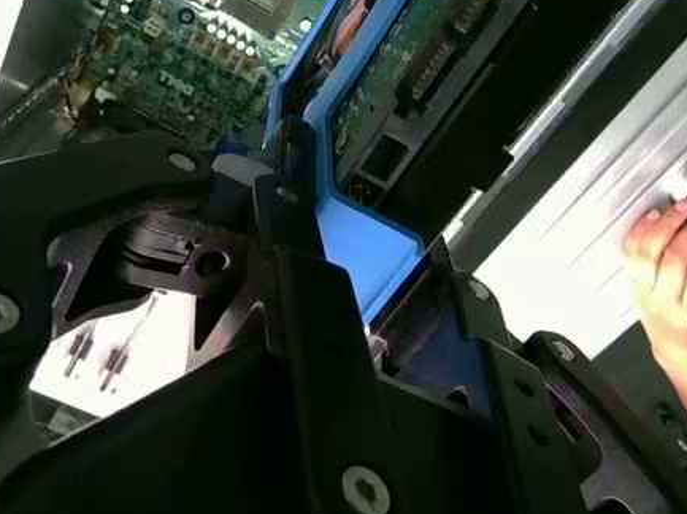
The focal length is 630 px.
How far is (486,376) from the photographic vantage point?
101mm

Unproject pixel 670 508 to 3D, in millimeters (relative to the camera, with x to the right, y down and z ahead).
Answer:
(49, 37, 97)

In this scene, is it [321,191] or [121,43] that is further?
[121,43]

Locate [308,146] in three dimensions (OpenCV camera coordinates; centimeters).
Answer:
(-0.8, -2.6, 14.8)

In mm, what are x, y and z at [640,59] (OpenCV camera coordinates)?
(130, -87, 278)

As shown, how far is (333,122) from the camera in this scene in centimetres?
15.9

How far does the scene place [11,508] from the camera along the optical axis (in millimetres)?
55

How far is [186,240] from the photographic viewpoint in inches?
4.28

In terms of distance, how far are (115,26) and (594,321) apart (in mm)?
473

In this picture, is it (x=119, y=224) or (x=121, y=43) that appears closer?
(x=119, y=224)

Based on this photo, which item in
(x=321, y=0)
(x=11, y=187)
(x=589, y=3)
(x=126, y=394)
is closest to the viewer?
(x=11, y=187)

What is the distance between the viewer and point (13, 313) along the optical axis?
0.067 meters

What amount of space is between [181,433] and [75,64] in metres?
0.419

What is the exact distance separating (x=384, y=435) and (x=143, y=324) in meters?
0.533

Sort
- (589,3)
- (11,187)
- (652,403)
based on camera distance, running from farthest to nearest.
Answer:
(652,403) > (589,3) > (11,187)

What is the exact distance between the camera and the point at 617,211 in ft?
1.717

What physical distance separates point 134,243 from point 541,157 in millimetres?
243

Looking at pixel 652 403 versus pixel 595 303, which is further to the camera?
pixel 652 403

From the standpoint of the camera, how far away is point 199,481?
0.066 m

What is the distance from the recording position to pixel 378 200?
0.138 metres

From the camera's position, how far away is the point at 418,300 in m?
0.135
